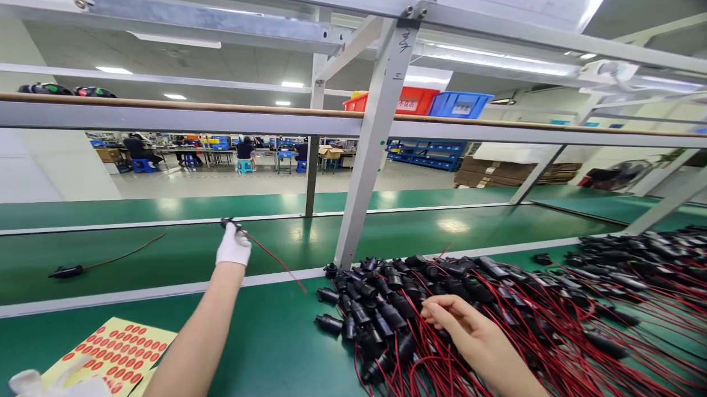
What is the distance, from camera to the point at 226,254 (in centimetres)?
31.3

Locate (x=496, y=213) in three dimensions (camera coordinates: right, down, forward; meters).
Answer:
(1.052, 0.153, 1.771)

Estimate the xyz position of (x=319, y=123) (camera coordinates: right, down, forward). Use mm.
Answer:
(-73, -216, 382)

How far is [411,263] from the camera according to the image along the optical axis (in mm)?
570

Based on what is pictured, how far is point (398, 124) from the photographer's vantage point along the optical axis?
0.584m

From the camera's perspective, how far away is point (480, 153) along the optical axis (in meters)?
3.109

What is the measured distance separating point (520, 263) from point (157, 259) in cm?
138.4

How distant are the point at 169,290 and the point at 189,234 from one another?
36.1 centimetres

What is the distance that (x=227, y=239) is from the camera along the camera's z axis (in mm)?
346

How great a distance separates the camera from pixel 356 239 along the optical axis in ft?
1.665

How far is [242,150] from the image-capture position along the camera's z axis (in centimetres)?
370.6

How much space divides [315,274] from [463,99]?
2.174 feet

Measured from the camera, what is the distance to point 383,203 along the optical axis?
23.398 ft

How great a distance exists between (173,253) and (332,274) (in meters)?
0.614

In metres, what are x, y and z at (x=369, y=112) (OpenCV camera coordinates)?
(0.026, -0.213, 0.357)

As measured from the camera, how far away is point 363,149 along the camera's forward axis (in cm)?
38.2
